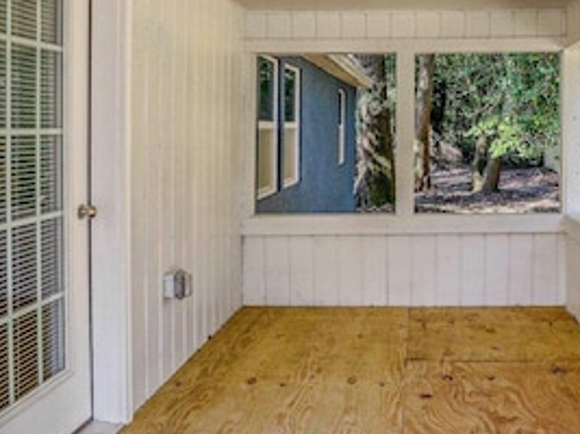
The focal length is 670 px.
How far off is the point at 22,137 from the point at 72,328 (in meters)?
0.87

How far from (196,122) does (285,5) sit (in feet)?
4.00

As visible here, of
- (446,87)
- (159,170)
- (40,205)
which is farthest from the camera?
(446,87)

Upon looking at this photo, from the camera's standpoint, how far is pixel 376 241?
16.1 feet

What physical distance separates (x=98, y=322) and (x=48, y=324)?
281mm

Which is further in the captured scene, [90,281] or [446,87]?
[446,87]

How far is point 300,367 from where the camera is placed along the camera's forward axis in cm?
375

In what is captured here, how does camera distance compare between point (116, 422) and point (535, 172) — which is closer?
point (116, 422)

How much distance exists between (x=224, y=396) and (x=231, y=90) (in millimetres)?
2136

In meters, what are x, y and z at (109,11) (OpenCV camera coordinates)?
(-0.76, -0.90, 3.02)

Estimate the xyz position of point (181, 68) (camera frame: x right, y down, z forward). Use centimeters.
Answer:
(-56, -81, 372)

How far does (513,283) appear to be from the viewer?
4.72 m

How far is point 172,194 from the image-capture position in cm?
368

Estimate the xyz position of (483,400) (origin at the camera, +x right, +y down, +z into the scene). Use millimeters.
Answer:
(923, 866, 3125)

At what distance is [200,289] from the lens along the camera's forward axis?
4.21m

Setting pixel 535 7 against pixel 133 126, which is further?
pixel 535 7

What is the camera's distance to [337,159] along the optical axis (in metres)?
10.7

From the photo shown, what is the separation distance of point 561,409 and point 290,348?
1.67m

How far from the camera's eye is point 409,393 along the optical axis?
10.7ft

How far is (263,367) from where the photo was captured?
12.4 ft

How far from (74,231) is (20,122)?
0.57m

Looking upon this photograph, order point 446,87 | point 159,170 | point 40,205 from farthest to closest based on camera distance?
point 446,87 > point 159,170 > point 40,205

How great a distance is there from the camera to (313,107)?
864cm
